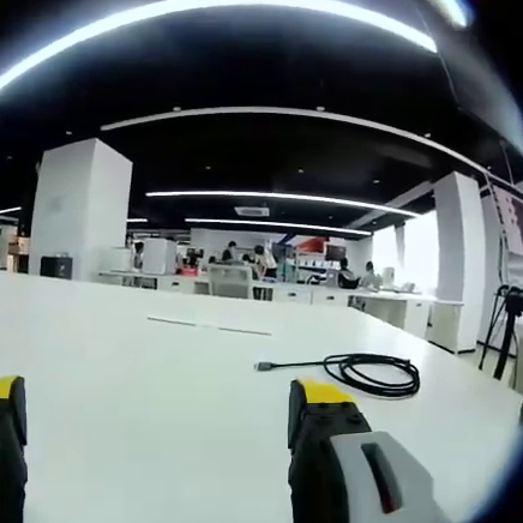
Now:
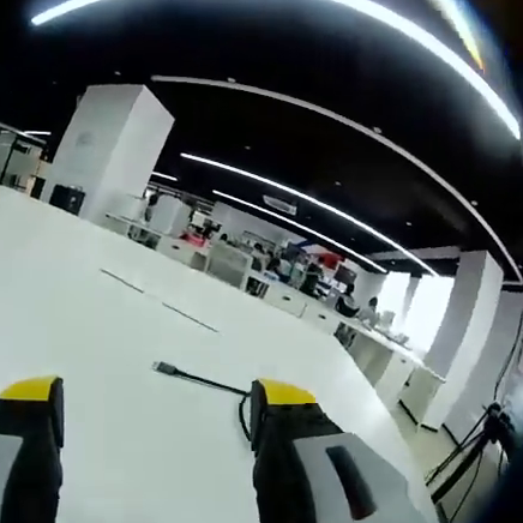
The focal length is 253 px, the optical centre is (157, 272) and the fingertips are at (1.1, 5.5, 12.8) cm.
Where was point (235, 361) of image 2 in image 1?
[301, 348]
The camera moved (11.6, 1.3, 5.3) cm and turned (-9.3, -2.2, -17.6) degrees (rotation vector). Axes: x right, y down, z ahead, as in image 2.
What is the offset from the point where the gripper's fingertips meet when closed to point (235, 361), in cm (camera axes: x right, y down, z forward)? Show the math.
In image 1: (301, 348)
Lens distortion: too large to triangulate
Depth ≈ 35.8 cm
Right of the camera ≈ 12.0 cm
Down from the camera ≈ 13.7 cm
From the fingertips = (right, down, depth) - fingertips = (12.0, 13.7, 35.8) - (1.1, 5.5, 12.8) = (10.9, 8.2, 23.0) cm
Is that point where the fingertips would close? no
